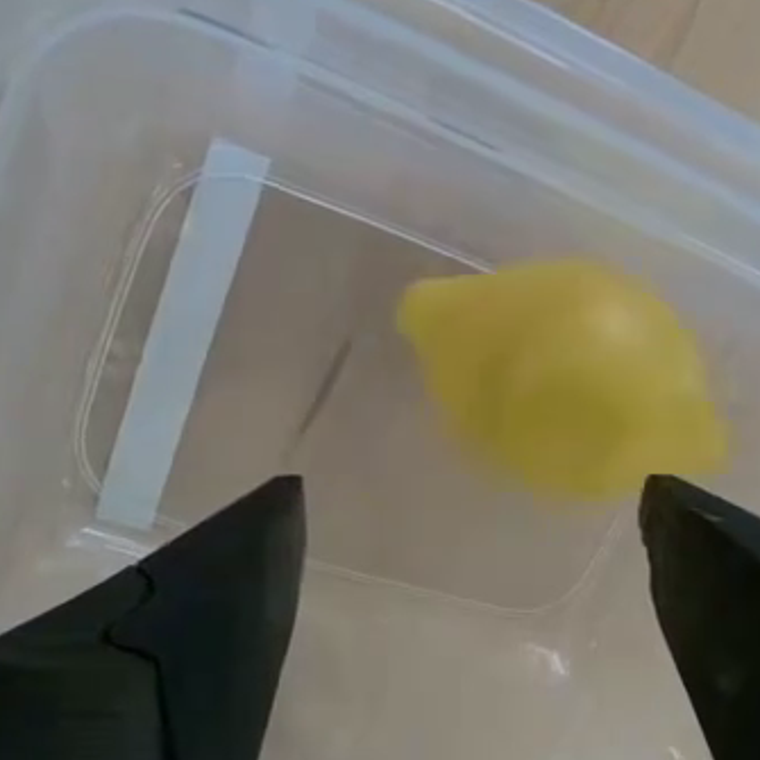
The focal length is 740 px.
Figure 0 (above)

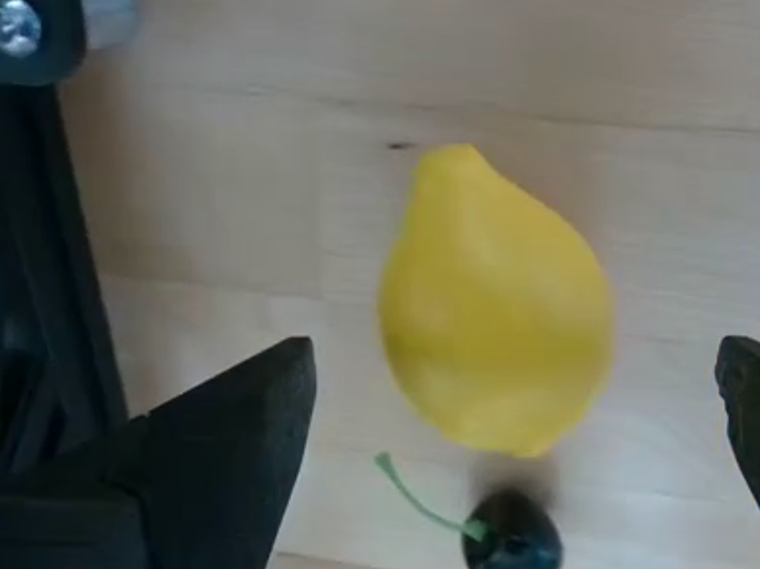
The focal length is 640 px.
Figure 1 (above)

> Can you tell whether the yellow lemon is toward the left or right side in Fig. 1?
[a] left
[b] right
[b] right
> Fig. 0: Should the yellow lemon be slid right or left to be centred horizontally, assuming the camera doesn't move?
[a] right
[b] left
[b] left
